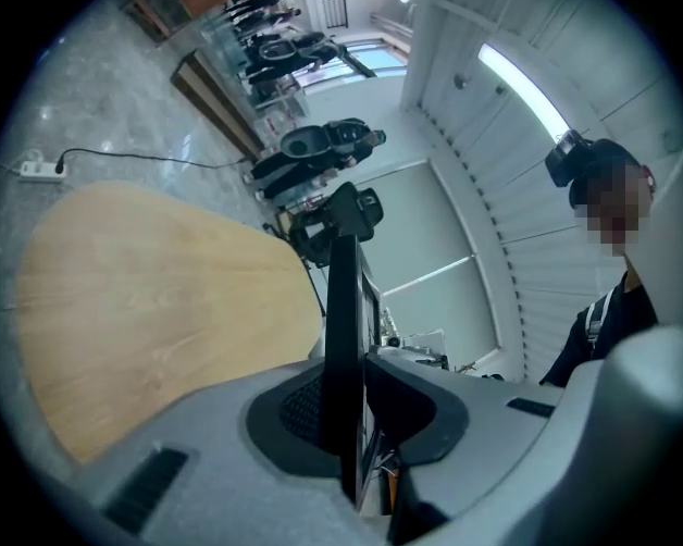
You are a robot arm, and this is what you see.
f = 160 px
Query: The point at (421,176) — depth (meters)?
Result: 2.33
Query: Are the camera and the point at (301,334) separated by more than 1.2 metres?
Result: No.
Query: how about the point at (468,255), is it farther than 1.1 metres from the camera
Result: Yes.
